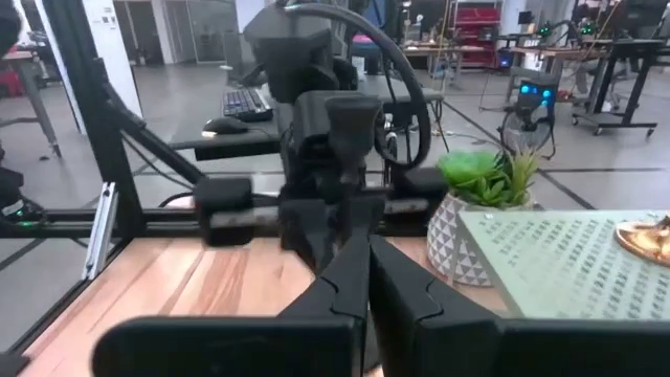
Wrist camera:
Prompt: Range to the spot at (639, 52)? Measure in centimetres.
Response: Approximately 352.9 centimetres.

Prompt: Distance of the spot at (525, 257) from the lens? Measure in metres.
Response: Its depth is about 0.288 metres.

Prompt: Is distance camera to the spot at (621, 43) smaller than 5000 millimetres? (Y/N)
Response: Y

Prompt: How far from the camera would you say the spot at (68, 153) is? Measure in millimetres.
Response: 3306 millimetres, roughly.

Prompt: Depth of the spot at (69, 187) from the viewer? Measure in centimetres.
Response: Maybe 260.3 centimetres.

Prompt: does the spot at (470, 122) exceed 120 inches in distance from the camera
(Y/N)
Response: Y

